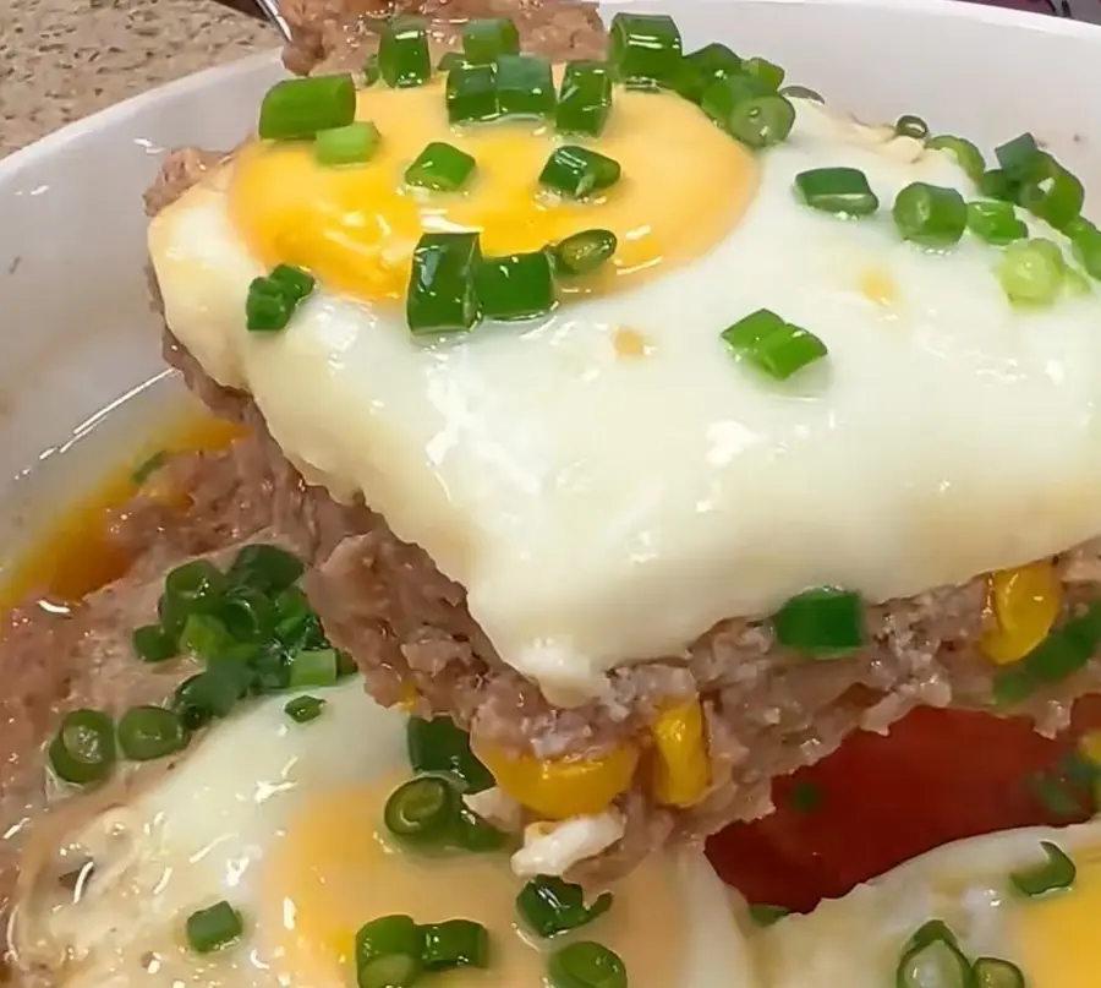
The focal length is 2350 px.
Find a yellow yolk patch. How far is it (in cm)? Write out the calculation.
Position in the image: (498, 192)
Edge pixels: (234, 207), (755, 178)
Apparent size = √((755 - 234)² + (207 - 178)²) = 522 px
Real size ≈ 3.8 cm
Depth = focal length × real size / apparent size = 2350 × 3.8 / 522 = 17.1 cm
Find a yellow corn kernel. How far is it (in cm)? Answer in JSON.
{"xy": [562, 780], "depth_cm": 16.1}
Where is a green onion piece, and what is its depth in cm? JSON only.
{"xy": [444, 284], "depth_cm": 16.5}
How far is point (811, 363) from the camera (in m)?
0.164
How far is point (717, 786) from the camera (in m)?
0.168
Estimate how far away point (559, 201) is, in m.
0.171
